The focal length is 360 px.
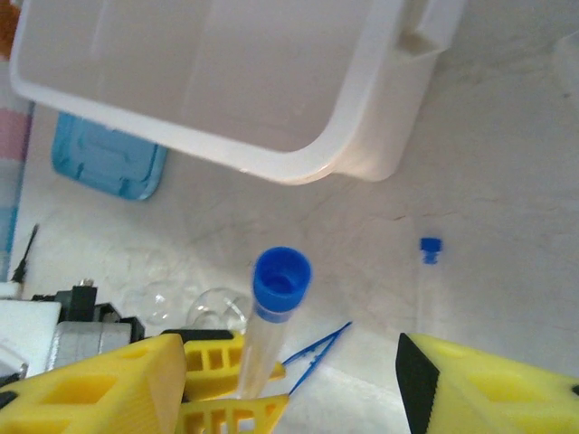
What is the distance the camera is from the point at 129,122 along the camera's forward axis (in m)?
0.21

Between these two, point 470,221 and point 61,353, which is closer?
point 61,353

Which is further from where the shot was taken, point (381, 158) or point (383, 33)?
point (381, 158)

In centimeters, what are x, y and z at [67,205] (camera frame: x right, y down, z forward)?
(-34.0, -2.0, 55.0)

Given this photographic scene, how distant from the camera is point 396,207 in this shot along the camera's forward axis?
30.1cm

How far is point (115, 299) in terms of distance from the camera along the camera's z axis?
47.6cm

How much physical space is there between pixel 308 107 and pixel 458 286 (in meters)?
0.21

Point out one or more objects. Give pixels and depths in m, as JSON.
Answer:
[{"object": "bin", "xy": [226, 81], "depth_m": 0.402}, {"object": "tweezers", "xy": [316, 346], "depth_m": 0.326}, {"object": "table", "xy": [507, 181], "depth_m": 0.262}]

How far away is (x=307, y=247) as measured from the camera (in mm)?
341

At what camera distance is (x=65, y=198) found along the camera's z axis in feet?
1.82

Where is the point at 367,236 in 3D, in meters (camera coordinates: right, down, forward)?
(0.072, 0.016, 0.312)

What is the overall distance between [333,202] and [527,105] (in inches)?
6.56

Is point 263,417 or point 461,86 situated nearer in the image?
point 263,417

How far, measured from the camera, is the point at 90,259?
51.0 centimetres

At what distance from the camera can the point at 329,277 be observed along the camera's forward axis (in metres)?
0.33

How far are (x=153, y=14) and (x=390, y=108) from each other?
29.4 centimetres

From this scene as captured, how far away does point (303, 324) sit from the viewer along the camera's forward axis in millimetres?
336

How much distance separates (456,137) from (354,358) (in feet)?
0.67
